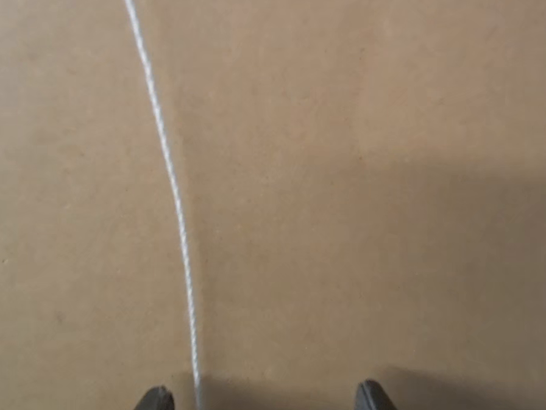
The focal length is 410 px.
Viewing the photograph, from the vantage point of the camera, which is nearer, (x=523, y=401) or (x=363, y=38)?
(x=363, y=38)

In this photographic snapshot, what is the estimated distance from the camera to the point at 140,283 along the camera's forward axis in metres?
0.10

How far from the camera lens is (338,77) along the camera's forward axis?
90 mm

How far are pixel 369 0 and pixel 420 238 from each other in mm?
52

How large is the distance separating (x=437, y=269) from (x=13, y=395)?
0.11m

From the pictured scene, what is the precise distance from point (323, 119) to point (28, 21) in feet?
0.22

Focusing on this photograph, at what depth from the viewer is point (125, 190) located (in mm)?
94

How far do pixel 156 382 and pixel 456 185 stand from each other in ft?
0.28

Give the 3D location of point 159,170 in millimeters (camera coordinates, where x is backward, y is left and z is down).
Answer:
(-93, 26, -8)

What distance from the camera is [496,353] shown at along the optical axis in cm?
10.7

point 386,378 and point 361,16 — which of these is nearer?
point 361,16

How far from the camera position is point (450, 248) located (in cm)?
10.0

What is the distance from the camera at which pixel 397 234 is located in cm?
9.9

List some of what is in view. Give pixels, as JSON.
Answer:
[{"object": "white string", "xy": [155, 106]}]

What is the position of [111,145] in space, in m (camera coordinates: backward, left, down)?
(-0.092, 0.037, -0.013)

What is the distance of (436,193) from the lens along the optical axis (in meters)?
0.10

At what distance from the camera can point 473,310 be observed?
0.10 m
